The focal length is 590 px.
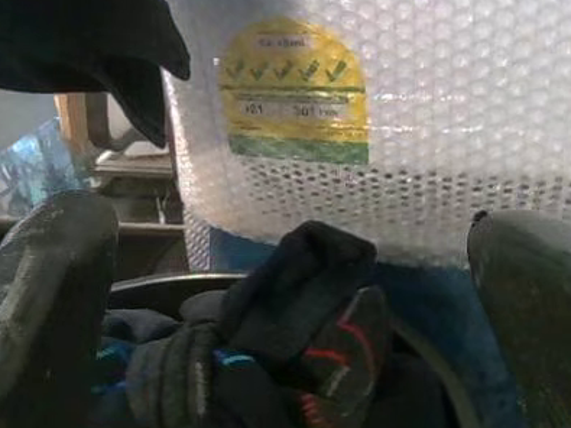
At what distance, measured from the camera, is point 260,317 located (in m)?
0.243

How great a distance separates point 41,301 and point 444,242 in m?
0.290

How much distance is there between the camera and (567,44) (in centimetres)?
25.9

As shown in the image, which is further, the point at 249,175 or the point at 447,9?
the point at 249,175

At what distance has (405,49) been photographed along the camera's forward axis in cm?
27.8

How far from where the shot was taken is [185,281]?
370 mm

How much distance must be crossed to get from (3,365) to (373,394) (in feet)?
0.687

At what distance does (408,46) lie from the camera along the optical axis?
0.277m

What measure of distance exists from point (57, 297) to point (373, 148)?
258mm

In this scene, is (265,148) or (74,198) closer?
(74,198)

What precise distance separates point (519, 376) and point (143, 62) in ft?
0.612

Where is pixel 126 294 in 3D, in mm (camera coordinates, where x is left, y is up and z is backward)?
(98, -49, -363)

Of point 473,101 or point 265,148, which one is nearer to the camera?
point 473,101

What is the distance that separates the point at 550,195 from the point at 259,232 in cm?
16.9

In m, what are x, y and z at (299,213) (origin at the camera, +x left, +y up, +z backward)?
(-0.008, 0.001, -0.354)

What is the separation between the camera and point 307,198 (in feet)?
1.135

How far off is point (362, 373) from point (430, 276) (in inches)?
5.24

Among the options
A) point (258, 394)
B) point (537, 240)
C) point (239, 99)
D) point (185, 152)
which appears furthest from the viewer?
point (185, 152)

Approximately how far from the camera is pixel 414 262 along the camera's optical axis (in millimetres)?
345

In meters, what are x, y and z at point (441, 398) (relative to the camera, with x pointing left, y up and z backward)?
(-0.069, -0.082, -0.276)

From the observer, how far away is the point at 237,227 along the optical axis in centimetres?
39.2

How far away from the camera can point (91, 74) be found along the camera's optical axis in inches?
9.06

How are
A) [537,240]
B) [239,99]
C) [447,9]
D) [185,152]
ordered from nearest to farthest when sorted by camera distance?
[537,240] → [447,9] → [239,99] → [185,152]
